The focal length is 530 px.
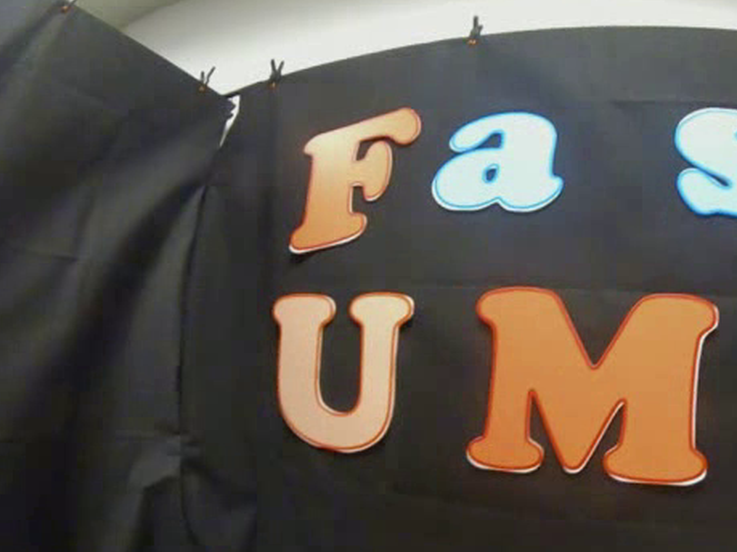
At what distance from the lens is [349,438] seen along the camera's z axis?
2.887ft

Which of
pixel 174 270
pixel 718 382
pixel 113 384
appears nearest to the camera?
pixel 718 382

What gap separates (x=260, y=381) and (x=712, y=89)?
103.8 cm

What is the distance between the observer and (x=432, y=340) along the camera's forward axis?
0.84 metres

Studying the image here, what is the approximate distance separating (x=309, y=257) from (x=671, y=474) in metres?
0.78

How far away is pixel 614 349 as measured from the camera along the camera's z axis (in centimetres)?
68.5

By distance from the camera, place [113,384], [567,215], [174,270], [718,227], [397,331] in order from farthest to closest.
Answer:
[174,270], [113,384], [397,331], [567,215], [718,227]

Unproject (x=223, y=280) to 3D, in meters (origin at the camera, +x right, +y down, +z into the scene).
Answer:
(-0.320, -0.002, 1.131)

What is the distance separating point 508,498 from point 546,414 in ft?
0.53

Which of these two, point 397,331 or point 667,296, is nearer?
point 667,296

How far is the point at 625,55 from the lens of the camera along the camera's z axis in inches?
32.49

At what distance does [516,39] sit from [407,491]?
3.287ft

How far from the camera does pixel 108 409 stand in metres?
0.96

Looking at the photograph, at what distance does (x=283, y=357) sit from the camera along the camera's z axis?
0.99 meters

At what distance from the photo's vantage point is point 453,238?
87.6 centimetres

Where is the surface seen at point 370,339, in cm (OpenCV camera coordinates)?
(0.2, 12.3, 90.2)

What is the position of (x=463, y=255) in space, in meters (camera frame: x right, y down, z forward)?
(0.153, -0.038, 0.858)

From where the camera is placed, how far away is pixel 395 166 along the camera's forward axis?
3.236 feet

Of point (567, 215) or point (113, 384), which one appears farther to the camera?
point (113, 384)

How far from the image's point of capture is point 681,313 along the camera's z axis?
0.65 m

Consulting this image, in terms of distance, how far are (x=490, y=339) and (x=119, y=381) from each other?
2.476ft

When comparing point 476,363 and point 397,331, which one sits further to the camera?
point 397,331

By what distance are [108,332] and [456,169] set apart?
76.9 centimetres
